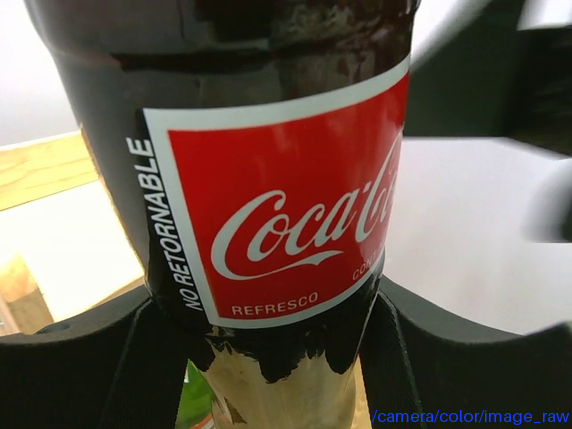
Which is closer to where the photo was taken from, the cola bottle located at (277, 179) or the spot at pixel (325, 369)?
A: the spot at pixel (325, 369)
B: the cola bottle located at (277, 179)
B
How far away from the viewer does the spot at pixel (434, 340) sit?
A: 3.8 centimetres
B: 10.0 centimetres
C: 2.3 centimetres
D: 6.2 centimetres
D
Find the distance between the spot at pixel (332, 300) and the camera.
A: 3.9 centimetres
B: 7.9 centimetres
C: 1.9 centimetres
B
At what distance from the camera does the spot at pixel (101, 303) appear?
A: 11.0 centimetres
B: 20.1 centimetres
B
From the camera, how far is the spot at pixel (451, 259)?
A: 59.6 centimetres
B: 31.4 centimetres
A
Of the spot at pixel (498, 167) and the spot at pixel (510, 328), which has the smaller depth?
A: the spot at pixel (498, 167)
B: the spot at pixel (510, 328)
A
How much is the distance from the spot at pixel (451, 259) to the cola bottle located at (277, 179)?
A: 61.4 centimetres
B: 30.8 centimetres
A
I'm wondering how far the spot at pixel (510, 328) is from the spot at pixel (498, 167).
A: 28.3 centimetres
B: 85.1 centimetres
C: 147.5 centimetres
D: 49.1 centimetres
A
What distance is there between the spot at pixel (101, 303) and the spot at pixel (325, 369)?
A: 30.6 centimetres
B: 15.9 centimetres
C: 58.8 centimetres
B
